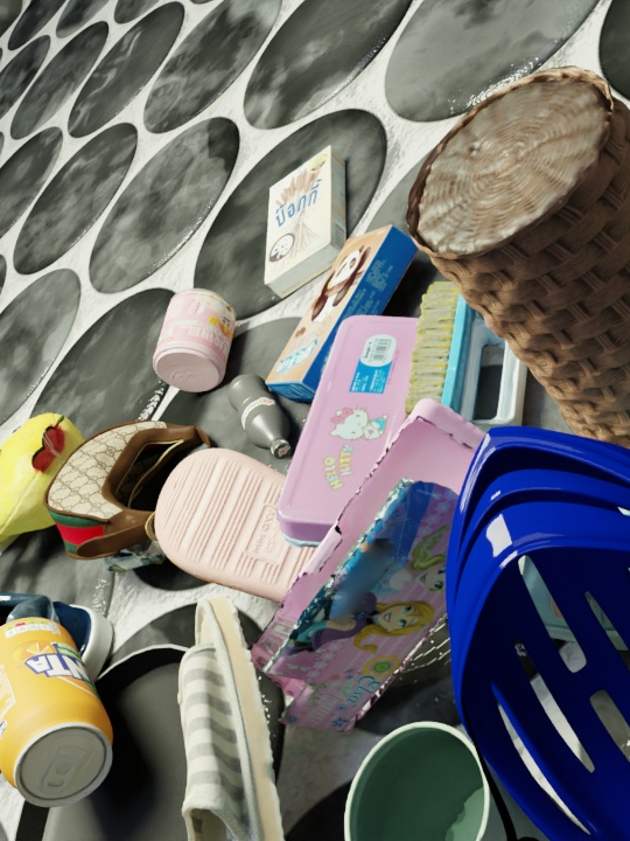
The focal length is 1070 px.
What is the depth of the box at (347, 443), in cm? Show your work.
Edge pixels: (392, 316), (310, 544)
True size ≈ 17.0 cm
Size in pixels = sqrt((392 - 310)^2 + (544 - 316)^2) = 242 px
Distance from the camera = focal length * true size / size in pixels = 1070 * 17.0 / 242 = 75.2 cm
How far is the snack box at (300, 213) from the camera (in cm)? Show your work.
Edge pixels: (329, 146), (281, 298)
True size ≈ 15.4 cm
Size in pixels = sqrt((329 - 281)^2 + (298 - 146)^2) = 159 px
Distance from the camera = focal length * true size / size in pixels = 1070 * 15.4 / 159 = 103.6 cm
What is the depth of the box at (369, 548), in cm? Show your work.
Edge pixels: (482, 430), (287, 723)
True size ≈ 19.8 cm
Size in pixels = sqrt((482 - 287)^2 + (723 - 430)^2) = 352 px
Distance from the camera = focal length * true size / size in pixels = 1070 * 19.8 / 352 = 60.2 cm
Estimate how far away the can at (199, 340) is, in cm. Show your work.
Edge pixels: (205, 289), (183, 391)
True size ≈ 9.8 cm
Size in pixels = sqrt((205 - 183)^2 + (391 - 289)^2) = 104 px
Distance from the camera = focal length * true size / size in pixels = 1070 * 9.8 / 104 = 100.8 cm
